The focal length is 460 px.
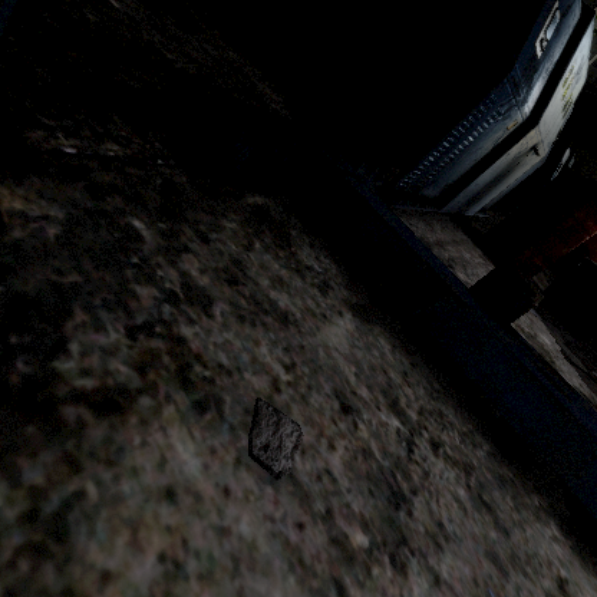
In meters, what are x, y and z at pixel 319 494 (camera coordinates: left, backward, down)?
(-0.04, -0.97, 0.40)

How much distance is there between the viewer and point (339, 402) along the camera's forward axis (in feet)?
4.10

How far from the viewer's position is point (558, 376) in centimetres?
197

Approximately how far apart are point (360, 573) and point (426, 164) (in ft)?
9.83

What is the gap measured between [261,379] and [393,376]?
2.10 feet

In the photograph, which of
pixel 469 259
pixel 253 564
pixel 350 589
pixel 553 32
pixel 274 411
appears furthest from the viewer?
pixel 469 259

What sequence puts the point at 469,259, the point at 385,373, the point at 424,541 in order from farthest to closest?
the point at 469,259
the point at 385,373
the point at 424,541

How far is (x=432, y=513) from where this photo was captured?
1222mm

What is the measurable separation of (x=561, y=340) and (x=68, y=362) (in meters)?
4.48

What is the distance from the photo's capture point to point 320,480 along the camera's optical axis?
1004mm

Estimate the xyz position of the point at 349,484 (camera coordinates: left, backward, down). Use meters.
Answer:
(-0.11, -1.06, 0.42)

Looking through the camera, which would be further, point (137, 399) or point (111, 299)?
point (111, 299)

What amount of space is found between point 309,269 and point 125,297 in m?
0.85

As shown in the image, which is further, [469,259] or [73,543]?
[469,259]

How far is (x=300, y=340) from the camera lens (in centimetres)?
131

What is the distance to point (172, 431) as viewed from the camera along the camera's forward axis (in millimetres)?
807

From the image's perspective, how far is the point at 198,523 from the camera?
2.40ft

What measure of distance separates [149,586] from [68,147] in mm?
1023

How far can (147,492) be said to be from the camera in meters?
0.70

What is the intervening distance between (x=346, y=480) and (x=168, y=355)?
1.62 feet

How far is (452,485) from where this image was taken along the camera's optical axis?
138 cm

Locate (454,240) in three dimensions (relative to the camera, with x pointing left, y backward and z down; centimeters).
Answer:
(-131, -415, -50)

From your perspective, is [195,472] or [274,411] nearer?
[195,472]
